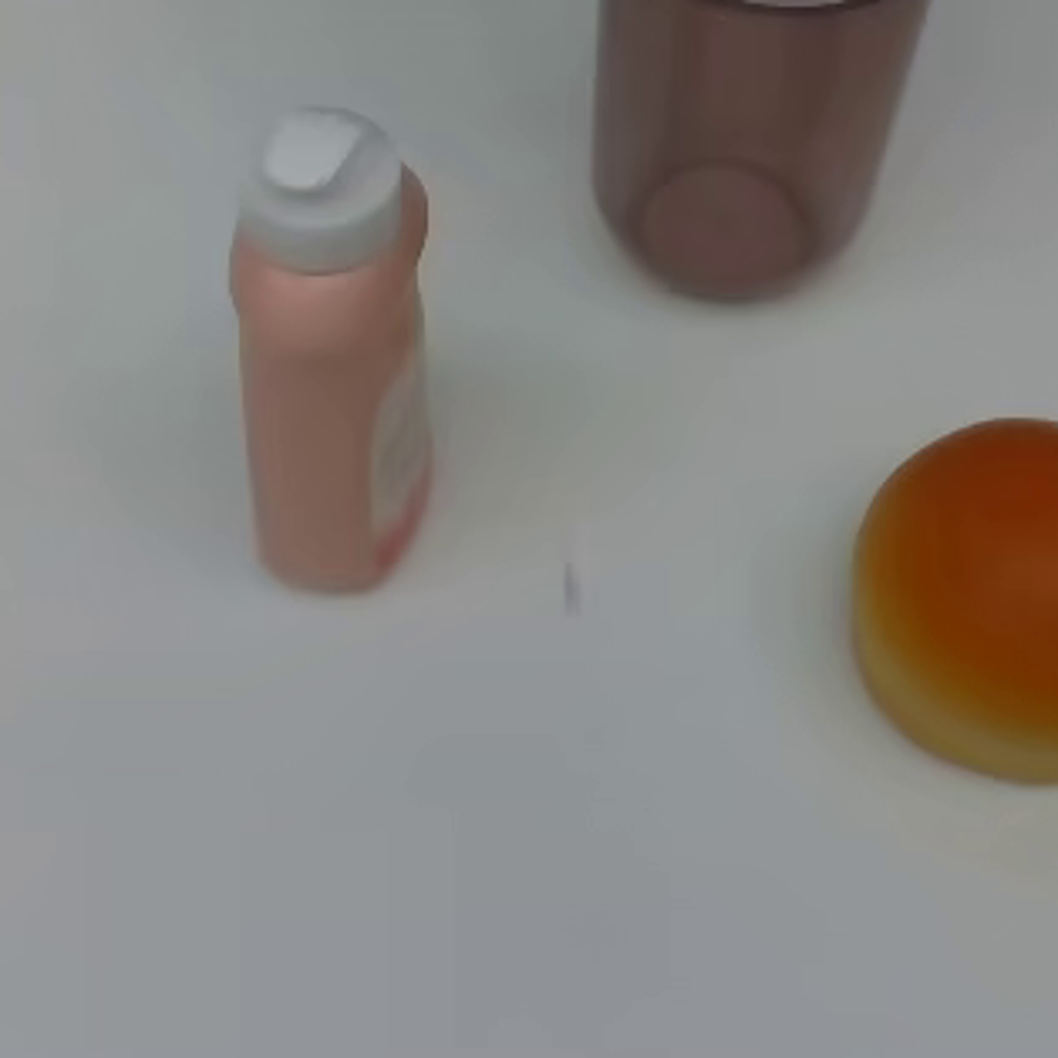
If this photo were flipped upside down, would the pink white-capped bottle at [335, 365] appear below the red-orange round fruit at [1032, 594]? yes
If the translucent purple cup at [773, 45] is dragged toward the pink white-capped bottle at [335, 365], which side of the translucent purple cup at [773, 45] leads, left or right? left
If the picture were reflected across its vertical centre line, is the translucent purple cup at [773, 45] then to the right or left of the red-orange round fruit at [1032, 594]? right
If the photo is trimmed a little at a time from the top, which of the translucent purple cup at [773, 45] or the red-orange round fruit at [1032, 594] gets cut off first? the translucent purple cup
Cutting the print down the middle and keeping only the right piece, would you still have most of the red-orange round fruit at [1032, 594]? yes
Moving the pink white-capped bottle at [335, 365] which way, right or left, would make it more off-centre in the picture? left
